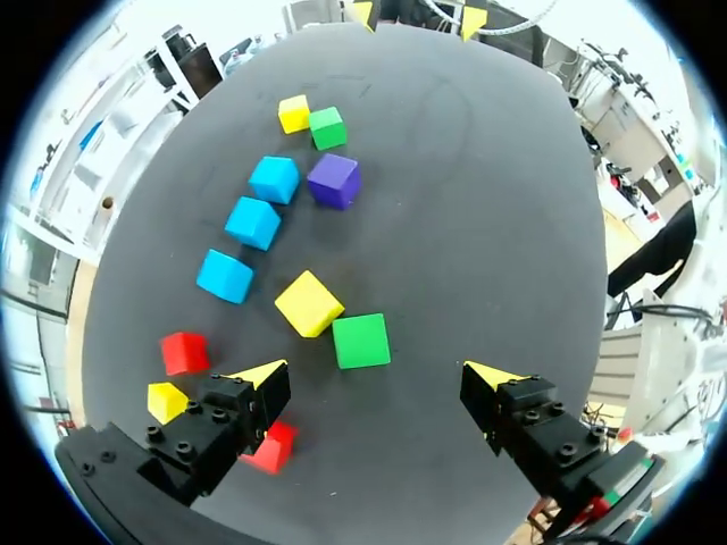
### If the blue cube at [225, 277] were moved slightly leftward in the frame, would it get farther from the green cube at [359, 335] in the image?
yes

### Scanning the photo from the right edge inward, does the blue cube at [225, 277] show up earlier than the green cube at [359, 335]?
no

